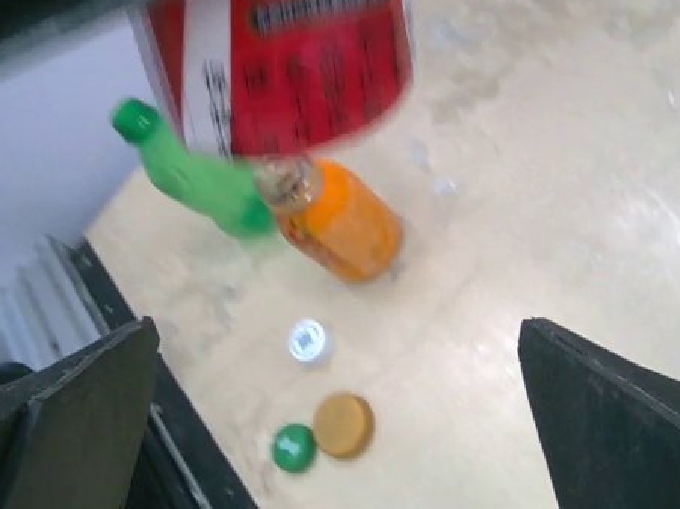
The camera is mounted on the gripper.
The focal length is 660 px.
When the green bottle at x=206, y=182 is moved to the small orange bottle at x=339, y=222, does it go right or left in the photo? Right.
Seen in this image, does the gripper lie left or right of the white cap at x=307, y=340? Right.
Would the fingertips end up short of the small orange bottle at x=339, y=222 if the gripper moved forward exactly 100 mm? Yes.
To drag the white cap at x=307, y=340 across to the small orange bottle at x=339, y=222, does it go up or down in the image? Up.
